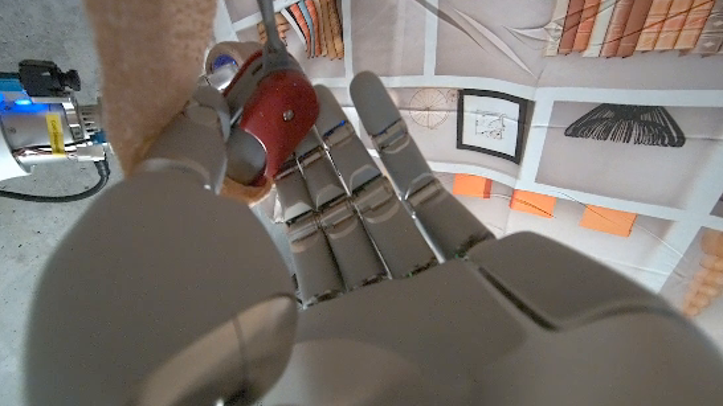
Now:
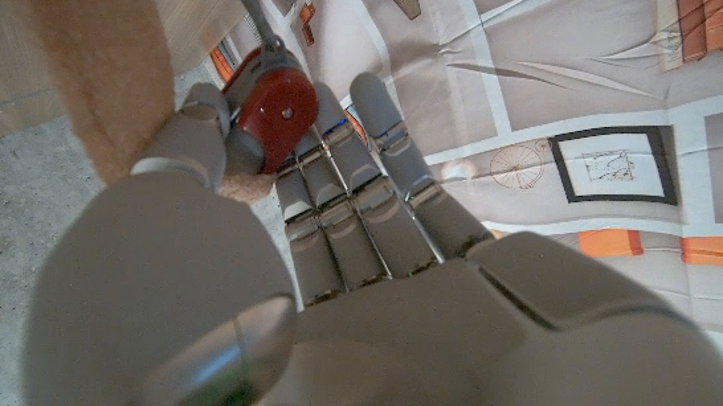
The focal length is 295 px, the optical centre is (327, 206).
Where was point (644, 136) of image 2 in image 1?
[517, 106]
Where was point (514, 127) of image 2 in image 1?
[436, 71]
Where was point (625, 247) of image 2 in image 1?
[480, 191]
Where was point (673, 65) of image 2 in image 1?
[550, 53]
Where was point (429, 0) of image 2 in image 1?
out of view
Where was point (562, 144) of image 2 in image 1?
[465, 98]
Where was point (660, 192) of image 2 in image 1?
[512, 153]
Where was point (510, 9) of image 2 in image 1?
out of view
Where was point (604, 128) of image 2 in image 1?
[496, 92]
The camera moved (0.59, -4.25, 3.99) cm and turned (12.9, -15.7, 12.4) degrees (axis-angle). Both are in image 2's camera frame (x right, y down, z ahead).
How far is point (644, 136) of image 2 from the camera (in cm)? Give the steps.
Match in image 1: (517, 106)
Lens distortion: small, but non-square pixels can throw off triangulation
Depth by eye ≈ 33.7 cm
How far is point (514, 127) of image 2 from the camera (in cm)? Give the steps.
Match in image 1: (436, 71)
Lens distortion: small, but non-square pixels can throw off triangulation
Depth by eye ≈ 42.6 cm
